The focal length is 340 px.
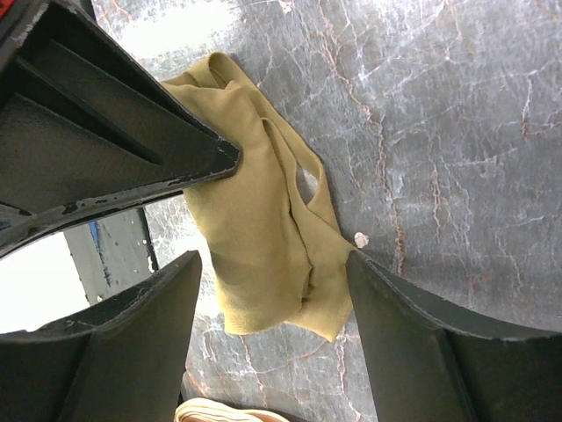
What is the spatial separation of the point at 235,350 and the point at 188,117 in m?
0.159

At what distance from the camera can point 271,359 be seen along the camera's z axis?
0.210 meters

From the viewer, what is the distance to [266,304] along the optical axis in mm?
151

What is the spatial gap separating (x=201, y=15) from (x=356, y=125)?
0.286 feet

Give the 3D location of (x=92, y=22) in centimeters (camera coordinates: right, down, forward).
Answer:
(-5.7, -5.8, 10.4)

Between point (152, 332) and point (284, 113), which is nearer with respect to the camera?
point (152, 332)

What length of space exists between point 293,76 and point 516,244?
103mm

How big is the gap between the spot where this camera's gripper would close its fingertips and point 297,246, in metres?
0.013

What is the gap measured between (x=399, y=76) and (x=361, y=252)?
68mm

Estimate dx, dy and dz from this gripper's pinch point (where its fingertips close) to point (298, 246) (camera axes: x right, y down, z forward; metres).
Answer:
(0.010, -0.005, 0.006)

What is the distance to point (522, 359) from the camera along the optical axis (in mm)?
47

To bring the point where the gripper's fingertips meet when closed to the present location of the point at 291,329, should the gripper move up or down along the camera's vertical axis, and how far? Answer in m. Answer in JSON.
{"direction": "down", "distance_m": 0.045}

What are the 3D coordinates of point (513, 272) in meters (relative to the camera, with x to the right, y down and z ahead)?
(0.083, 0.022, 0.120)

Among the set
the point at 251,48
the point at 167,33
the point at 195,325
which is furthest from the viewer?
the point at 195,325

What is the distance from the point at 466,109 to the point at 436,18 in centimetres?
3.0

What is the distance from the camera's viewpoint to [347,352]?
175 mm

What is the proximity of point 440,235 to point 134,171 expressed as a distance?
0.114m

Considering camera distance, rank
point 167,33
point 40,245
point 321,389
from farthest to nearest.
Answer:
point 40,245 > point 321,389 > point 167,33

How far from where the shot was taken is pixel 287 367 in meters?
0.204

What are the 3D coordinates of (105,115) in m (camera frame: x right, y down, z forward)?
(-0.058, -0.032, 0.115)

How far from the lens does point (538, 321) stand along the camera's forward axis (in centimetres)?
12.1

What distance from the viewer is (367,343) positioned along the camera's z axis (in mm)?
121

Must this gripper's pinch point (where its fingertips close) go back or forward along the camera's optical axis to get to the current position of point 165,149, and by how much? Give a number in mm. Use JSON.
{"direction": "back", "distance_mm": 21}

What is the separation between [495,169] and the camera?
4.41 inches

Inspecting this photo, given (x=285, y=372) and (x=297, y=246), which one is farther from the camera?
(x=285, y=372)

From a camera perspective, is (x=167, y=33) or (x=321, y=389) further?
(x=321, y=389)

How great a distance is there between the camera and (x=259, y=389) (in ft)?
0.748
